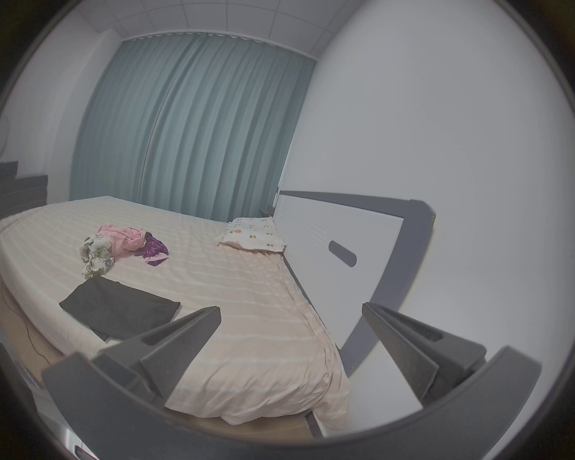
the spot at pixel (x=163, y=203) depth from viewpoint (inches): 61.5
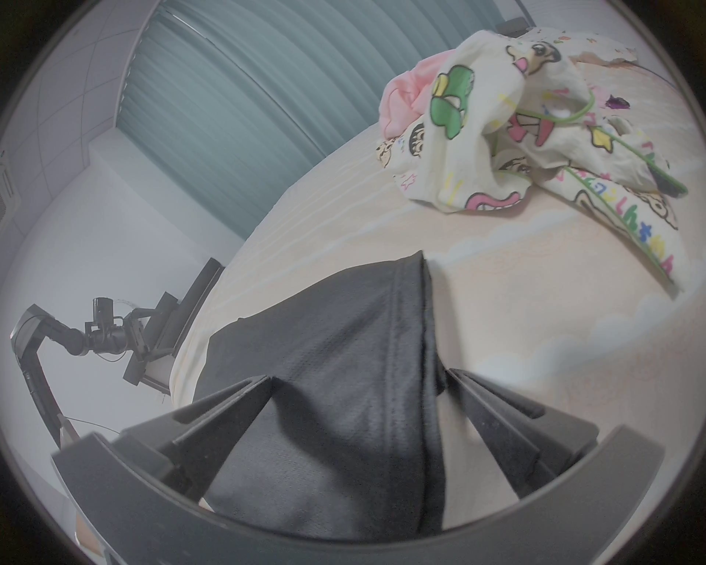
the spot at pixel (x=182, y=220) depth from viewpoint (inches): 66.3
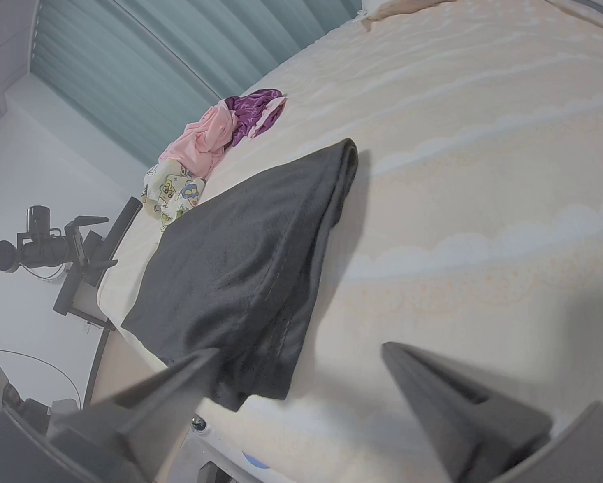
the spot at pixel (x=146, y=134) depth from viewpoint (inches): 75.4
